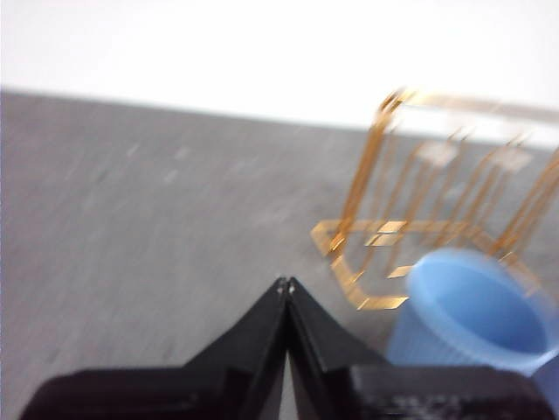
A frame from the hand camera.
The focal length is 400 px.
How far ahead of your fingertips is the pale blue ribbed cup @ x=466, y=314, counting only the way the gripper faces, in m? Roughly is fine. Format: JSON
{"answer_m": 0.12}

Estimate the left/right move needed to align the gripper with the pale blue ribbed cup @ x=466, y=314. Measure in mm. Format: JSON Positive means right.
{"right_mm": 124}

